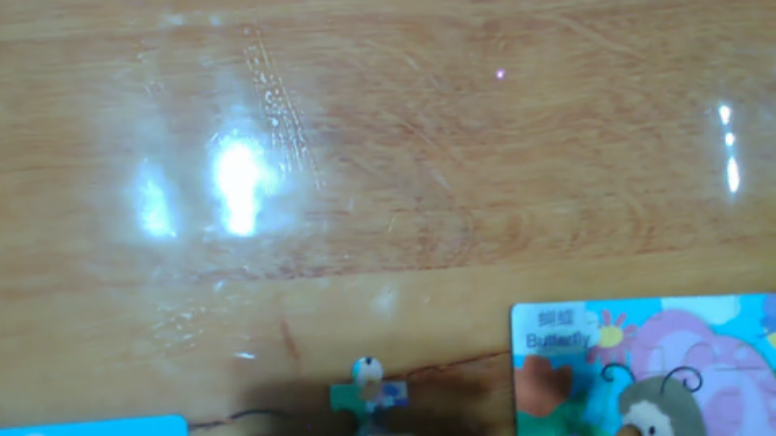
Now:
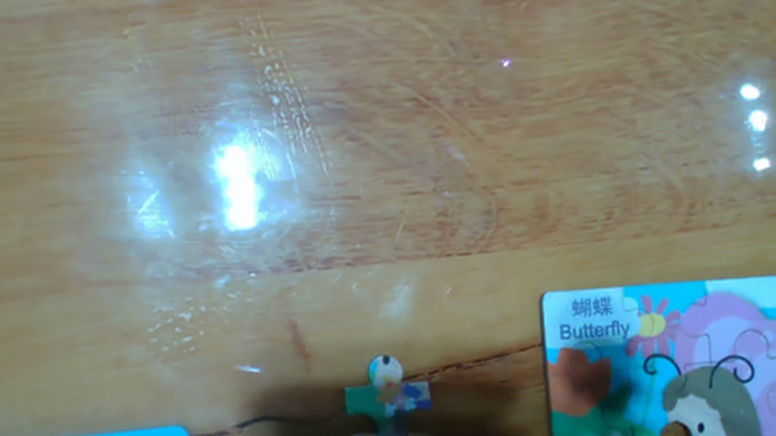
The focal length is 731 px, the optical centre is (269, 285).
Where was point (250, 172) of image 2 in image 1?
[250, 187]
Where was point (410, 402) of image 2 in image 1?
[389, 400]
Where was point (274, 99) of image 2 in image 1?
[273, 121]
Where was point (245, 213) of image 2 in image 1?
[244, 224]
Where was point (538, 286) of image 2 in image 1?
[508, 298]
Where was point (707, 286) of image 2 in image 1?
[661, 302]
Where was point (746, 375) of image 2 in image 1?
[694, 384]
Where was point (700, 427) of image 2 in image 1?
[651, 430]
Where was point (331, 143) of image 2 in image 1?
[324, 162]
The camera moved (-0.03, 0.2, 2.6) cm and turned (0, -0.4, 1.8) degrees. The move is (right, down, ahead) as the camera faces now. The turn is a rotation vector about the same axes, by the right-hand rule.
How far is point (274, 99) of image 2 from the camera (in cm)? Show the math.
In image 1: (273, 121)
Lens distortion: small
Corrected for the turn = (273, 121) rotated by (0, 0.4, -1.8) degrees = (273, 121)
Shift in y = 121 − 99 = 22 px
Pixels from centre = 121 − 285 = -164 px
Depth = (focal length × move down − pixels from centre × move ahead) ÷ shift = (731 × 0.2 − (-164) × 2.6) ÷ 22 = (146.2 − (-426.4)) ÷ 22 = 572.6 ÷ 22 = 26.0 cm
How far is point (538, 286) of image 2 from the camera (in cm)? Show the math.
In image 1: (508, 298)
Lens distortion: small
Corrected for the turn = (508, 298) rotated by (0, 0.4, -1.8) degrees = (514, 290)
Shift in x = 514 − 538 = -24 px
Pixels from centre = 514 − 269 = 245 px
Depth = (focal length × move right − pixels from centre × move ahead) ÷ shift = (731 × (-0.03) − 245 × 2.6) ÷ (-24) = (-21.93 − 637) ÷ (-24) = -658.93 ÷ (-24) = 27.5 cm
